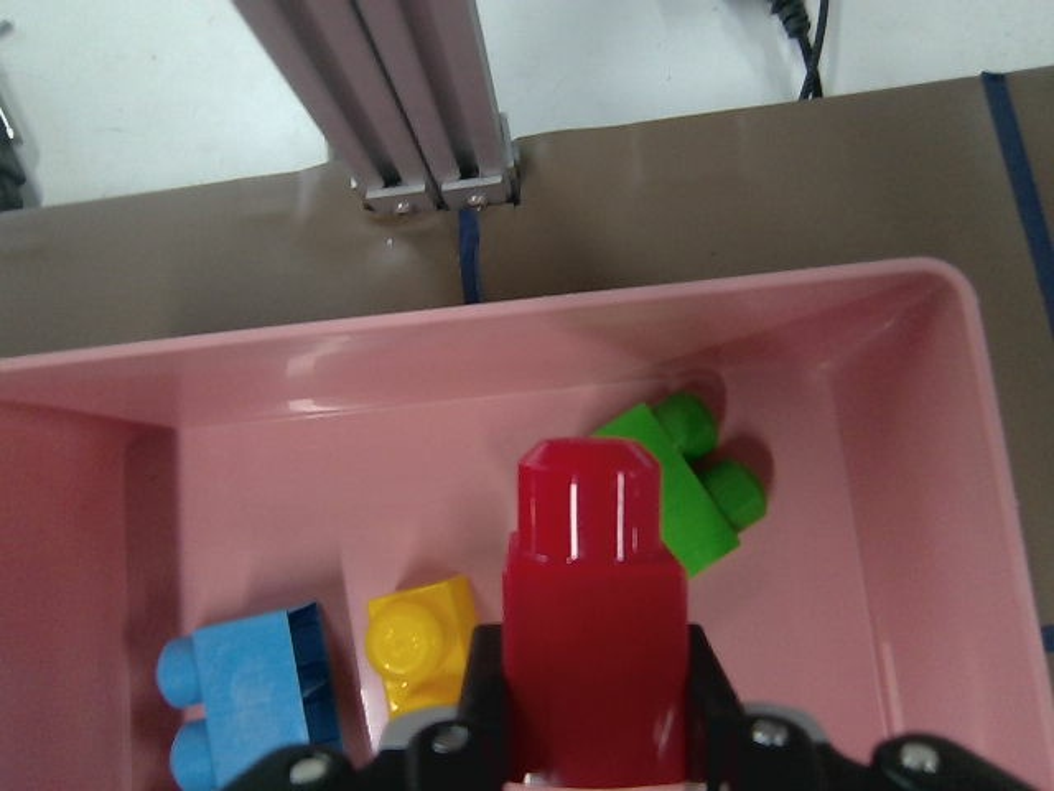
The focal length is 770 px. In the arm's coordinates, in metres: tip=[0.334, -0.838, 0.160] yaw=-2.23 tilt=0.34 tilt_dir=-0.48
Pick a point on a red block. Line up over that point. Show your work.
Red block: at (595, 630)
Going straight down, the gripper lands at: (586, 671)
Offset right in the image ≈ 0.002 m
Offset up in the image ≈ 0.010 m
Image right, in the arm's axes = (cos(yaw), sin(yaw)) = (cos(-2.23), sin(-2.23)) = (-0.612, -0.790)
Image up, in the arm's axes = (-sin(yaw), cos(yaw)) = (0.790, -0.612)
Move = offset right · image right + offset up · image up = 0.002 · (-0.612, -0.790) + 0.010 · (0.790, -0.612) = (0.007, -0.008) m
Target = tip + move = (0.334, -0.838) + (0.007, -0.008) = (0.341, -0.846) m
Length of the move = √(0.007² + (-0.008)²) = 0.011 m
Lined up already (within 0.02 m)? 0.011 < 0.02, so yes
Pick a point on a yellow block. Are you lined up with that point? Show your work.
Yellow block: at (419, 635)
Going straight down, the gripper lands at: (586, 671)
Offset right in the image ≈ -0.057 m
Offset up in the image ≈ 0.000 m
Image right, in the arm's axes = (cos(yaw), sin(yaw)) = (cos(-2.23), sin(-2.23)) = (-0.612, -0.790)
Image up, in the arm's axes = (-sin(yaw), cos(yaw)) = (0.790, -0.612)
Move = offset right · image right + offset up · image up = -0.057 · (-0.612, -0.790) + 0.000 · (0.790, -0.612) = (0.035, 0.045) m
Target = tip + move = (0.334, -0.838) + (0.035, 0.045) = (0.369, -0.793) m
Length of the move = √(0.035² + 0.045²) = 0.057 m
Lined up (within 0.02 m)? 0.057 ≥ 0.02, so no
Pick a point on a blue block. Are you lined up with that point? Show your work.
Blue block: at (257, 671)
Going straight down, the gripper lands at: (586, 671)
Offset right in the image ≈ -0.121 m
Offset up in the image ≈ -0.013 m
Image right, in the arm's axes = (cos(yaw), sin(yaw)) = (cos(-2.23), sin(-2.23)) = (-0.612, -0.790)
Image up, in the arm's axes = (-sin(yaw), cos(yaw)) = (0.790, -0.612)
Move = offset right · image right + offset up · image up = -0.121 · (-0.612, -0.790) + (-0.013) · (0.790, -0.612) = (0.064, 0.104) m
Target = tip + move = (0.334, -0.838) + (0.064, 0.104) = (0.398, -0.734) m
Length of the move = √(0.064² + 0.104²) = 0.122 m
Lined up (within 0.02 m)? 0.122 ≥ 0.02, so no
